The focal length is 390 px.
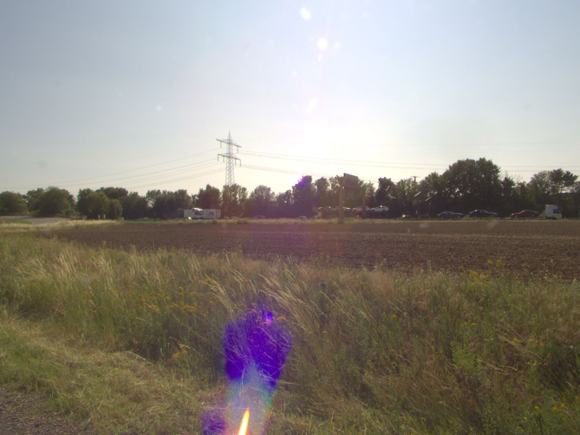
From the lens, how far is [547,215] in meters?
67.6

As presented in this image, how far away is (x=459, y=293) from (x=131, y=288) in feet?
18.9

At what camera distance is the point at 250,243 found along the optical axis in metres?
17.2

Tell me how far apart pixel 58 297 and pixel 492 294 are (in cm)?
723

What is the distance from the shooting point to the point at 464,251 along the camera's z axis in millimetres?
13027

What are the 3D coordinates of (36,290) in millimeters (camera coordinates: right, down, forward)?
(-4864, 1355, 7302)

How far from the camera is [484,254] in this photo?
470 inches

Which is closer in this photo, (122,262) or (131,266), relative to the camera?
(131,266)

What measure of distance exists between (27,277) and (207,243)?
27.6 ft

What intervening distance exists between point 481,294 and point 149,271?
5518 mm

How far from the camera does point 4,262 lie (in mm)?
10174

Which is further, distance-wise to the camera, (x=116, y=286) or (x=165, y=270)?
(x=165, y=270)

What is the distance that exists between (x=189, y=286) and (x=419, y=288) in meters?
3.96

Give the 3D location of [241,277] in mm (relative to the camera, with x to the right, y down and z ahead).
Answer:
(-946, 1110, 7420)

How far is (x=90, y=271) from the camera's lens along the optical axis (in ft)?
27.7

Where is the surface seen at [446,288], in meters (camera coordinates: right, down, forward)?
(2.19, 0.95, 5.45)

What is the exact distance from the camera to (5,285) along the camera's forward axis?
833cm

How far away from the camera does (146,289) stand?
22.8 feet

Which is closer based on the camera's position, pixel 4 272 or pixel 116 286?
pixel 116 286

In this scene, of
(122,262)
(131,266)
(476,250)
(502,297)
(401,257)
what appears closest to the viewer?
(502,297)

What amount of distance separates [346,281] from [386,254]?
6079mm

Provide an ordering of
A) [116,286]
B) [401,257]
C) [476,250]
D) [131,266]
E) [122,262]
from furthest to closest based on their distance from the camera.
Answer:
[476,250]
[401,257]
[122,262]
[131,266]
[116,286]

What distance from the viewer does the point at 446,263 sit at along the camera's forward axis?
1016 centimetres
